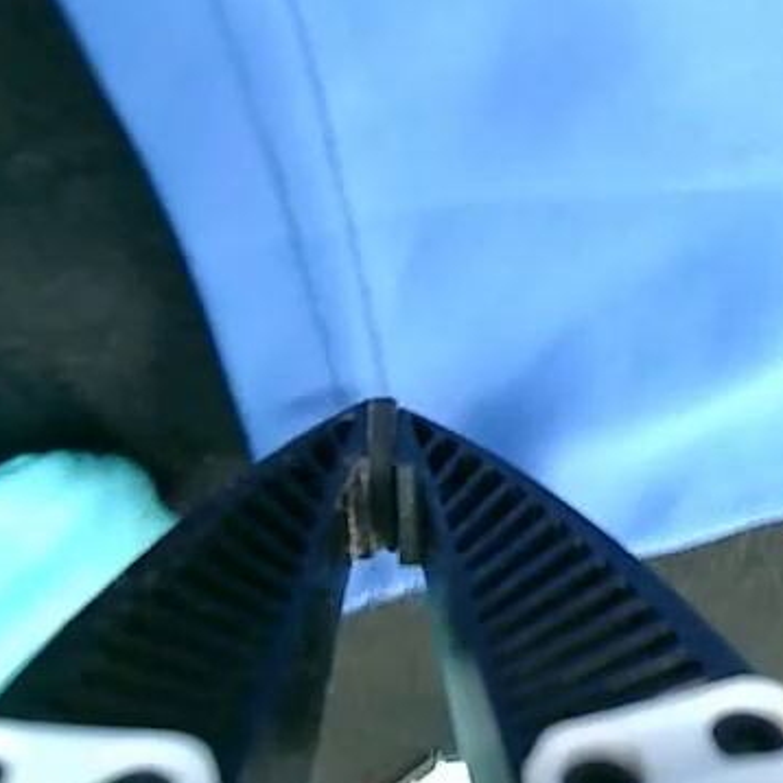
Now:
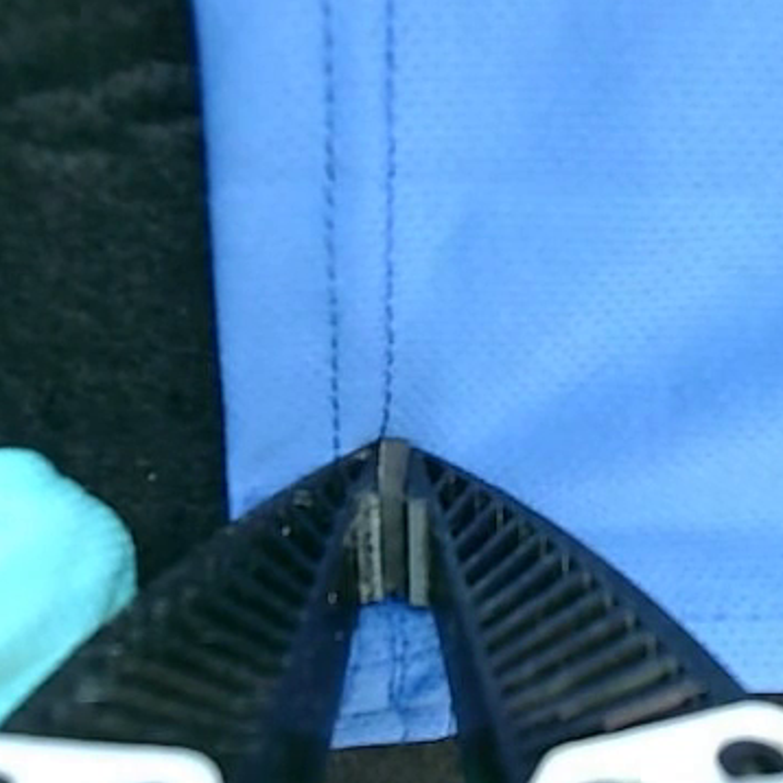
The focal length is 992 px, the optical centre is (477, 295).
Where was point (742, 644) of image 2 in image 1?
[625, 536]
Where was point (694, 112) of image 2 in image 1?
[547, 162]
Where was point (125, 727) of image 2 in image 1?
on the gripper
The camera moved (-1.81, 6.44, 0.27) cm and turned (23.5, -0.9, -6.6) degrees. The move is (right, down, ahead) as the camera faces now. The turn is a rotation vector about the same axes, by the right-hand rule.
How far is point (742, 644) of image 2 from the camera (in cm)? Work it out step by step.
Same point in image 1: (625, 536)
Lens distortion: small
Corrected for the turn = (625, 536) rotated by (-23.5, 0.9, 6.6) degrees = (614, 1069)
Disparity in y = 1069 - 644 = 425 px
Pixels from centre = 1069 - 295 = 774 px
Depth = (focal length · move down - pixels from centre · move ahead) / disparity = (992 · 6.44 - 774 · 0.27) / 425 = (6388.48 - 208.98) / 425 = 6179.5 / 425 = 14.5 cm
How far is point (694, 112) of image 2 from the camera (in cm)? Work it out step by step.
Same point in image 1: (547, 162)
Lens distortion: small
Corrected for the turn = (547, 162) rotated by (-23.5, 0.9, 6.6) degrees = (556, 586)
Disparity in y = 586 - 112 = 474 px
Pixels from centre = 586 - 295 = 291 px
Depth = (focal length · move down - pixels from centre · move ahead) / disparity = (992 · 6.44 - 291 · 0.27) / 474 = (6388.48 - 78.57) / 474 = 6309.91 / 474 = 13.3 cm
